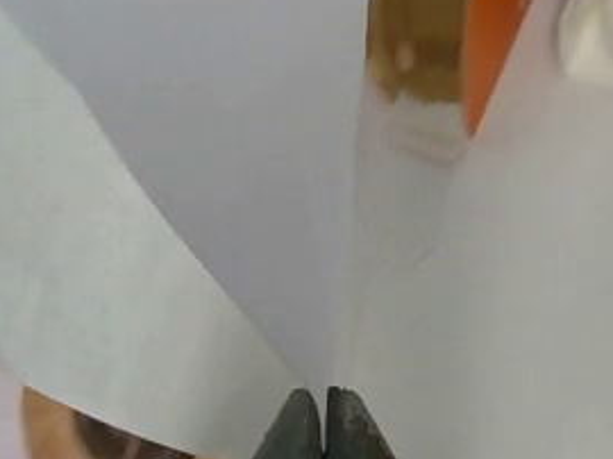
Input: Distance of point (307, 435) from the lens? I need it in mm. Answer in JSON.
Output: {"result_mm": 114}
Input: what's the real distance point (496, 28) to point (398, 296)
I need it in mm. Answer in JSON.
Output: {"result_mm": 155}
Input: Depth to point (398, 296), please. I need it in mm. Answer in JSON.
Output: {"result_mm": 502}
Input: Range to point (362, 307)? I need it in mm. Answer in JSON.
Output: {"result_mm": 507}
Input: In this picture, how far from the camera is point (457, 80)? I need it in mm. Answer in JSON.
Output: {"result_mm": 488}
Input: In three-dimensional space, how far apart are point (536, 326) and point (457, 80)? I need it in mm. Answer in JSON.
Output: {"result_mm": 140}
